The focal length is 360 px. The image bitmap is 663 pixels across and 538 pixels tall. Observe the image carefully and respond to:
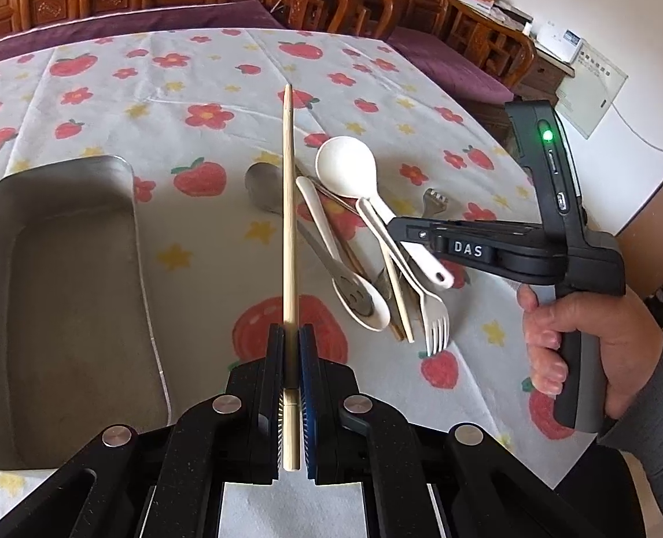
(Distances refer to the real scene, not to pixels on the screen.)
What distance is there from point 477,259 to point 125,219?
25.3 centimetres

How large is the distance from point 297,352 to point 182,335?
0.13 meters

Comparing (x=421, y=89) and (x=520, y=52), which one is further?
(x=520, y=52)

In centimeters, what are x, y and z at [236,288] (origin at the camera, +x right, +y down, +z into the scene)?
(-6.7, 1.4, 24.8)

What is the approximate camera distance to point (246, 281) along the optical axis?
25.3cm

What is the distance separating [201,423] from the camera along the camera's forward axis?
70 millimetres

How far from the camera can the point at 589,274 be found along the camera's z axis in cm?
15.6

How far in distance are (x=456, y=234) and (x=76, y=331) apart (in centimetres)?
24.8

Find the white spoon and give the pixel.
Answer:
(346,169)

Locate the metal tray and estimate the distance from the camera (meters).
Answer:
(61, 287), 0.199 meters

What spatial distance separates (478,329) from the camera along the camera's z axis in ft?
0.95

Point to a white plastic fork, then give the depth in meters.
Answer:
(434, 322), 0.264 meters

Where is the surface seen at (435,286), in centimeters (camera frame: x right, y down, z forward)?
(9.0, 1.6, 29.8)

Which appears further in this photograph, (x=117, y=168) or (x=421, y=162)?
(x=421, y=162)

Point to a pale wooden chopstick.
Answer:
[288,200]

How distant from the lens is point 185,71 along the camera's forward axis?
40.3 centimetres

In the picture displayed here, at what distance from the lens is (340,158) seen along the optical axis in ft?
1.06

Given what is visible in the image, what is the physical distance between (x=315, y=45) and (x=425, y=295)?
52.4 cm

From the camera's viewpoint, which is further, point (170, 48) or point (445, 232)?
point (170, 48)

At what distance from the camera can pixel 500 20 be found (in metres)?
1.29

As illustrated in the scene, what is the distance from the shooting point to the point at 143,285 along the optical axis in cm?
21.0
